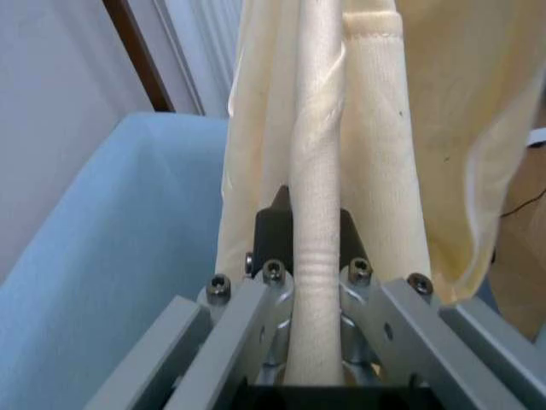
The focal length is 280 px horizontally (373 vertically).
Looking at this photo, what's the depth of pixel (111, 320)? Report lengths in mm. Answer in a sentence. Pixel (111, 320) has a depth from the camera of 458 millimetres.
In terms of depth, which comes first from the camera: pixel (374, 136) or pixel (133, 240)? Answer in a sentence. Of pixel (374, 136) and pixel (133, 240), the camera is closer to pixel (374, 136).
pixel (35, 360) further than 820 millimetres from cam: No
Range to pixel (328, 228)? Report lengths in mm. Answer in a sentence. In camera coordinates, pixel (328, 228) has a depth of 101 millimetres.
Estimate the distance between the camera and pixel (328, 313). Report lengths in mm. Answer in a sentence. Measured from the camera, pixel (328, 313) is 94 millimetres away.
